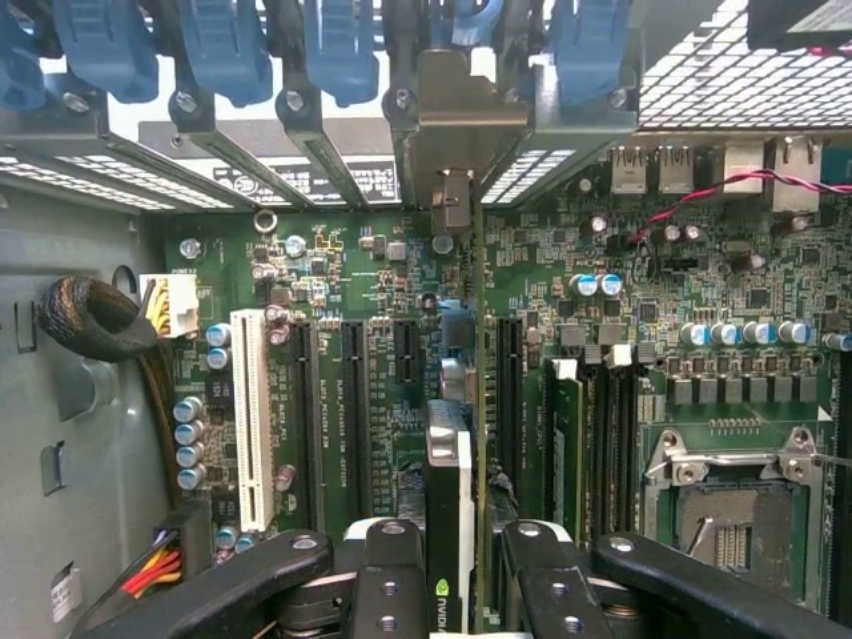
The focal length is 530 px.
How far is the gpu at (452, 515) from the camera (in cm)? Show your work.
Real size ≈ 1.2 cm
Edge pixels: (427, 516), (474, 515)
Size in pixels = √((474 - 427)² + (516 - 515)²) = 47 px
Depth = focal length · real size / size in pixels = 530 · 1.2 / 47 = 13.5 cm
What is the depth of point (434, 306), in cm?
21.1
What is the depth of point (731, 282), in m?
0.212
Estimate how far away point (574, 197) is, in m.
0.207
